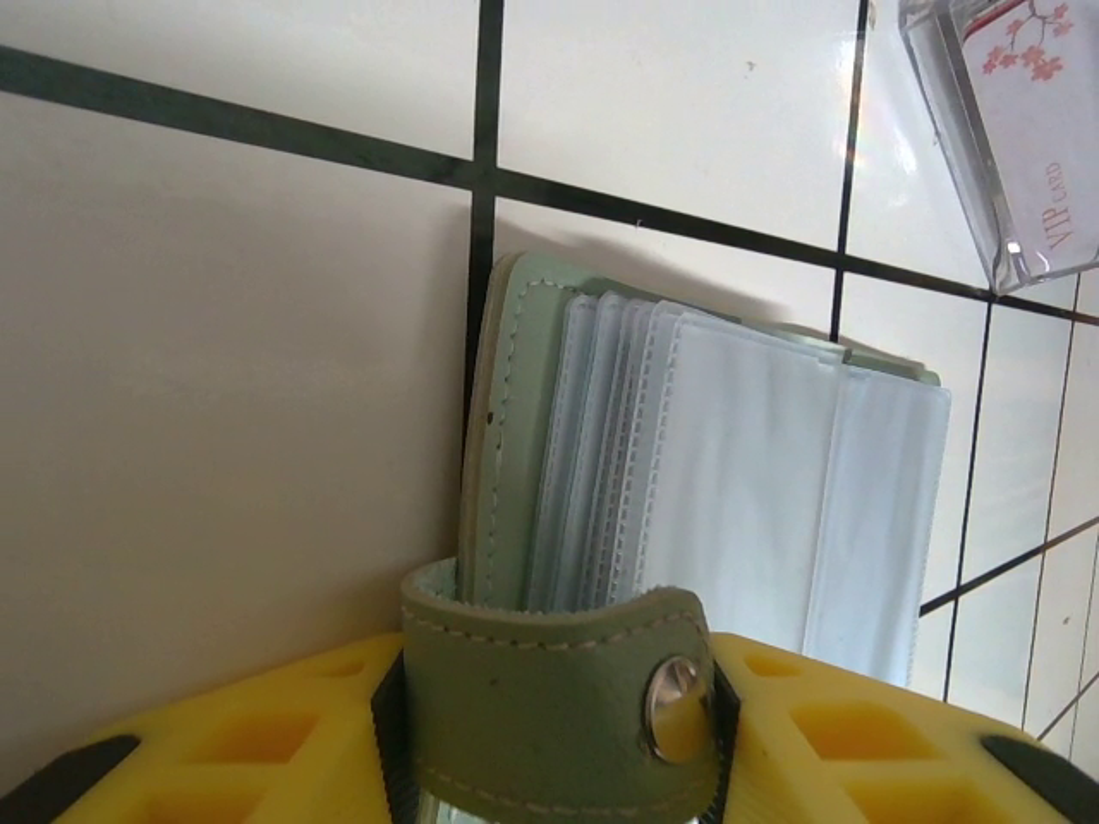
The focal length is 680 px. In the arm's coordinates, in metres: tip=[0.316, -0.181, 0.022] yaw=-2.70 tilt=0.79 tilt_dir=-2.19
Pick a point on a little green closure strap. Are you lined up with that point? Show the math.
Little green closure strap: at (528, 704)
Where the gripper would land if lowered straight down: (497, 632)
Gap right in the image ≈ -0.018 m (measured parallel to the ground, though from here the point appears right of the landing spot)
Gap up in the image ≈ 0.007 m (measured parallel to the ground, though from here the point appears below the landing spot)
Image right, in the arm's axes = (cos(yaw), sin(yaw)) = (cos(-2.70), sin(-2.70)) = (-0.904, -0.427)
Image up, in the arm's axes = (-sin(yaw), cos(yaw)) = (0.427, -0.904)
Move = gap right · image right + gap up · image up = -0.018 · (-0.904, -0.427) + 0.007 · (0.427, -0.904) = (0.019, 0.001) m
Target = tip + move = (0.316, -0.181) + (0.019, 0.001) = (0.335, -0.180) m
Length of the move = √(0.019² + 0.001²) = 0.019 m
Lined up (within 0.02 m)? 0.019 < 0.02, so yes
